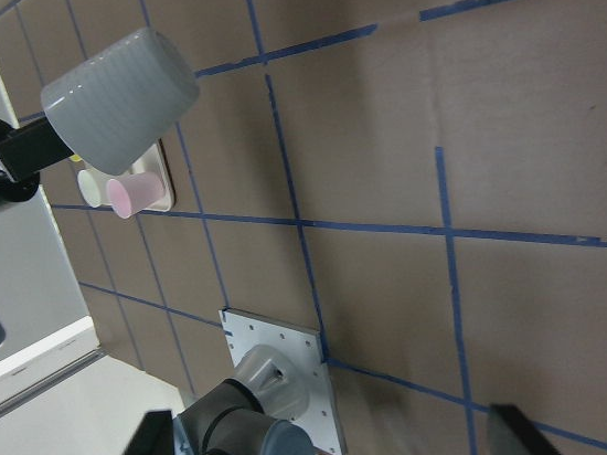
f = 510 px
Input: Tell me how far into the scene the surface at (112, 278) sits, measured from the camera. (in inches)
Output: 51.8
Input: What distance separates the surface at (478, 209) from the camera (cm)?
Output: 57.3
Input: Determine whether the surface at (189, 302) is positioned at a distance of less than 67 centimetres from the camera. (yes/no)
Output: no
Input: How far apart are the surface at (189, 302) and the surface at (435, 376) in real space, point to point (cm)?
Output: 57.1
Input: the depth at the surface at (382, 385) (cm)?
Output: 78.6
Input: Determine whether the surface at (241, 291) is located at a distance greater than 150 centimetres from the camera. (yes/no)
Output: no
